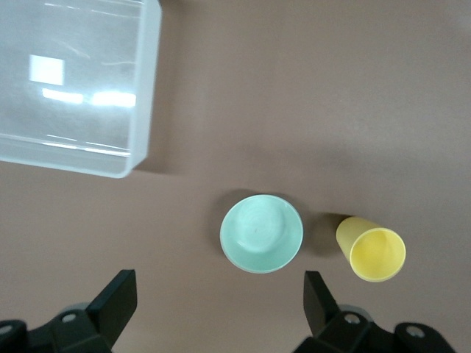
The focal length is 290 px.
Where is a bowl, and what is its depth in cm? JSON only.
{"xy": [261, 232], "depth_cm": 45.4}
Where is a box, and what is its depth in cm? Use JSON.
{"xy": [82, 110], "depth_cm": 41.7}
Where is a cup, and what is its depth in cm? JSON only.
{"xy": [372, 252], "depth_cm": 41.4}
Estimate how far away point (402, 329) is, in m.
0.097
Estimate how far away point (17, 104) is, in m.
0.414
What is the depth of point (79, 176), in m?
0.436
